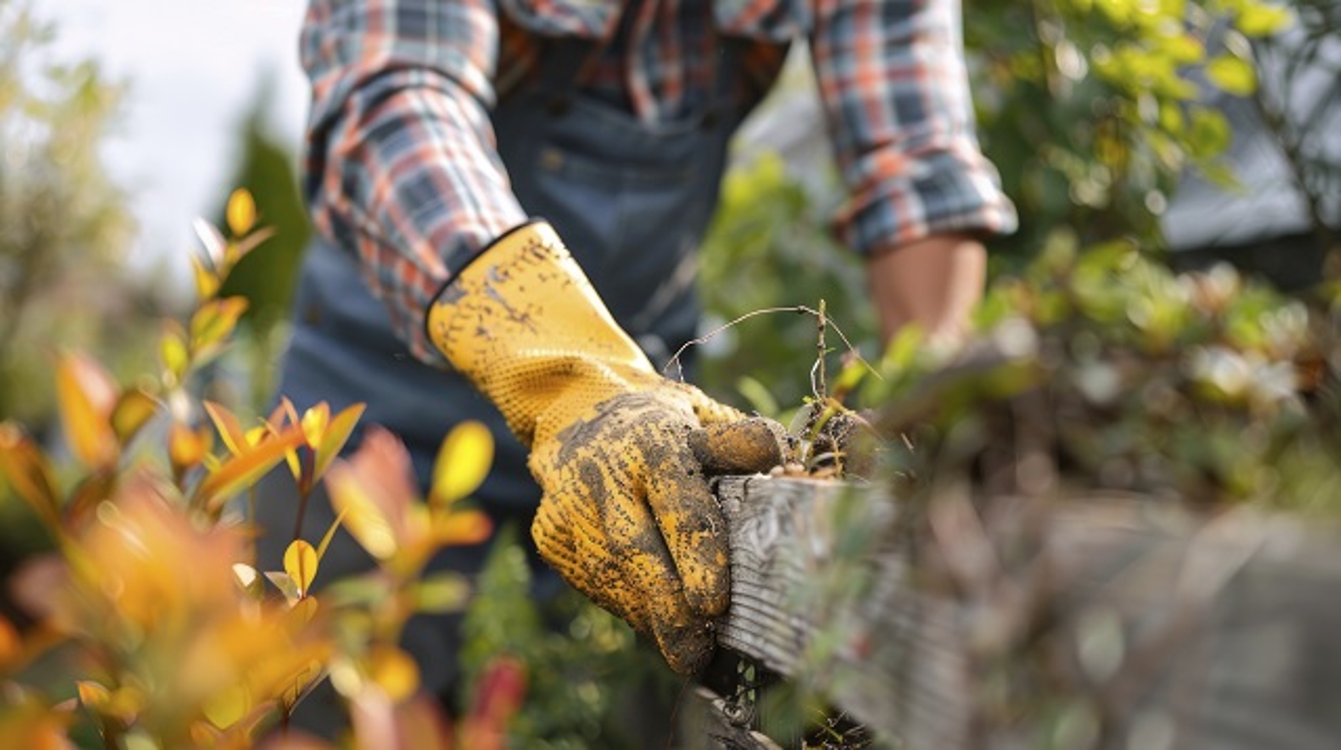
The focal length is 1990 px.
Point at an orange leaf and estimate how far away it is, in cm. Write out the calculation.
Pixel: (86, 411)
Edge pixels: (74, 355), (99, 468)
Apparent size = √((99 - 74)² + (468 - 355)²) = 116 px
Actual size ≈ 4.1 cm
Depth = focal length × actual size / apparent size = 1990 × 4.1 / 116 = 70.3 cm
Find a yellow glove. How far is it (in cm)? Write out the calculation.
Pixel: (604, 440)
Edge pixels: (491, 248), (713, 642)
Apparent size = √((713 - 491)² + (642 - 248)²) = 452 px
Actual size ≈ 24.1 cm
Depth = focal length × actual size / apparent size = 1990 × 24.1 / 452 = 106.1 cm
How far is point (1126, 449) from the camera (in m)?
0.726
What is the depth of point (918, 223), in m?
1.499
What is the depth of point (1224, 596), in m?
0.698
